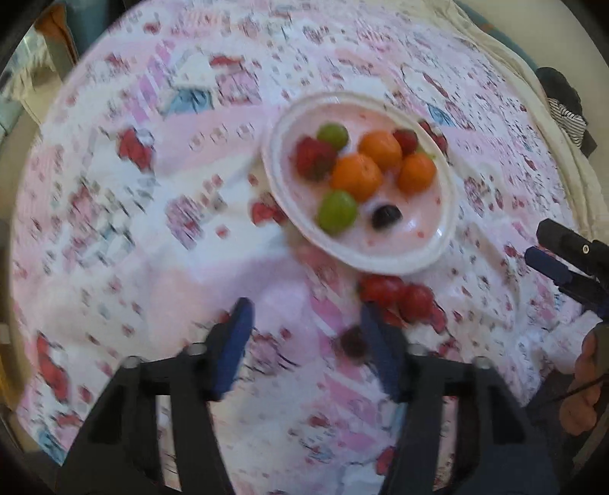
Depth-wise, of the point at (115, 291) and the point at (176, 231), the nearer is the point at (115, 291).
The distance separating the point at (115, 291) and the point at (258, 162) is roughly 14.9 cm.
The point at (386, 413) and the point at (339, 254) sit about 12.7 cm from each other.
